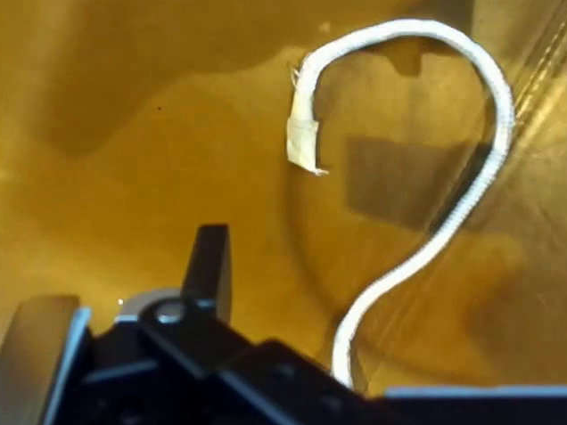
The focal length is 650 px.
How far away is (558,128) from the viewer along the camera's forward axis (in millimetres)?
252

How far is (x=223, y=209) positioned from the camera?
0.938 ft

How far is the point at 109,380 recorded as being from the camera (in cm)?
10.7

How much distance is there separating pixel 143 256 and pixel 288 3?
0.129 meters

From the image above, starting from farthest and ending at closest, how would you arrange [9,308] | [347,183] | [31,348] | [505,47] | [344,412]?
[9,308]
[347,183]
[505,47]
[31,348]
[344,412]

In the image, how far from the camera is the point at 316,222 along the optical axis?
281 mm

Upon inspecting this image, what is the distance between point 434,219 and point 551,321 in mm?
66

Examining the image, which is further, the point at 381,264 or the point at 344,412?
the point at 381,264

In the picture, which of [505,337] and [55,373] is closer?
[55,373]

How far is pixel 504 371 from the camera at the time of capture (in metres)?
0.289

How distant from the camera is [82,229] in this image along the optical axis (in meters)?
0.298

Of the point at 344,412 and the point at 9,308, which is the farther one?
the point at 9,308

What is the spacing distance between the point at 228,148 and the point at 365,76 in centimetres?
6.5

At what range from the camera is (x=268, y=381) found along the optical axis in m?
0.092

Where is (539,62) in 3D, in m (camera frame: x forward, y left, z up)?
(0.245, -0.098, 0.057)

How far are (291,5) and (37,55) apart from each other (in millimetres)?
110

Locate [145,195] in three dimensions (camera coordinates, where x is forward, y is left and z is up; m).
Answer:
(0.289, 0.061, 0.008)

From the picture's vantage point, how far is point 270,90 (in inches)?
10.45

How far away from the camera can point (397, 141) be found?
0.264 metres

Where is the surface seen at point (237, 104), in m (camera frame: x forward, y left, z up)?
(0.270, 0.019, 0.045)

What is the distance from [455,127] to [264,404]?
0.195m

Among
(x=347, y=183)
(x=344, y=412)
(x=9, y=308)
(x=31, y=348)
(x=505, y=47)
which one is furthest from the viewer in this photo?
(x=9, y=308)

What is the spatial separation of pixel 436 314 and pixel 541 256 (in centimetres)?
5.1
